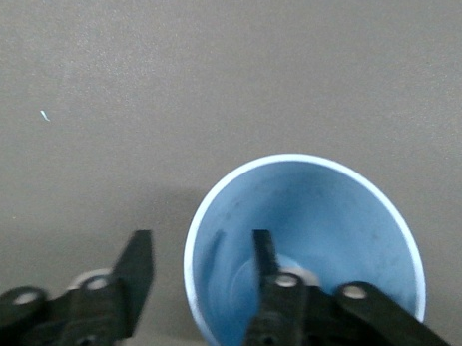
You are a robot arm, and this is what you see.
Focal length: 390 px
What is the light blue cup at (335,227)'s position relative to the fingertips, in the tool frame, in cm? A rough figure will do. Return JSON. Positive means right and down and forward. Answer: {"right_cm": 6, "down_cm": -2, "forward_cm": 0}
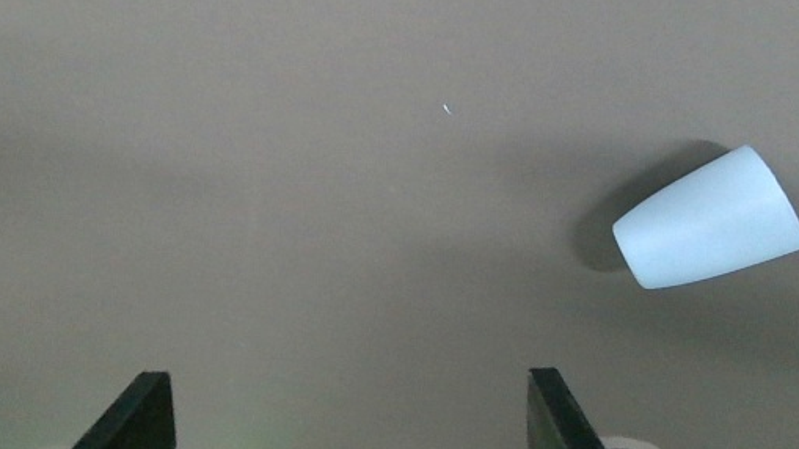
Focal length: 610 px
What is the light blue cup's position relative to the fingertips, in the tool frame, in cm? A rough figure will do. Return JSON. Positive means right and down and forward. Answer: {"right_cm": 23, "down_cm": -2, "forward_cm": 24}
